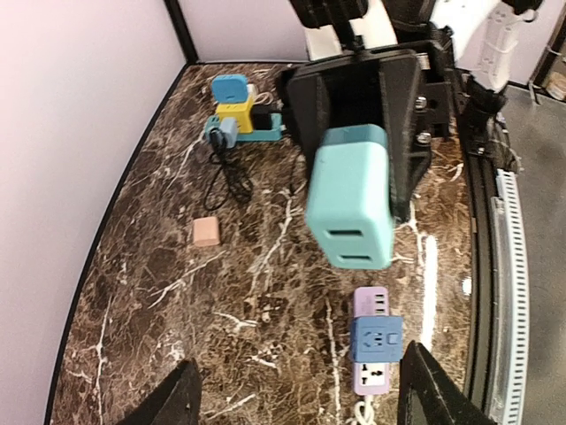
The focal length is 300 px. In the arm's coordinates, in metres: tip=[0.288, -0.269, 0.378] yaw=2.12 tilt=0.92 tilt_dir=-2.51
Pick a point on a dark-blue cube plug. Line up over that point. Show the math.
Dark-blue cube plug: pixel (376, 336)
Where the gripper would land: (306, 367)
Error right in the picture ≈ 0.089 m
Error up in the picture ≈ 0.032 m
Picture right, in the arm's axes = (cos(yaw), sin(yaw)) = (cos(2.12), sin(2.12)) = (-0.522, 0.853)
Picture up, in the arm's axes = (-sin(yaw), cos(yaw)) = (-0.853, -0.522)
Move = error right × picture right + error up × picture up = 0.089 × (-0.522, 0.853) + 0.032 × (-0.853, -0.522) = (-0.074, 0.059) m
Target = tip + move = (0.288, -0.269) + (-0.074, 0.059) = (0.214, -0.210) m
Length of the move = √((-0.074)² + 0.059²) = 0.095 m
Lined up before the move (within 0.02 m)? 0.095 ≥ 0.02, so no
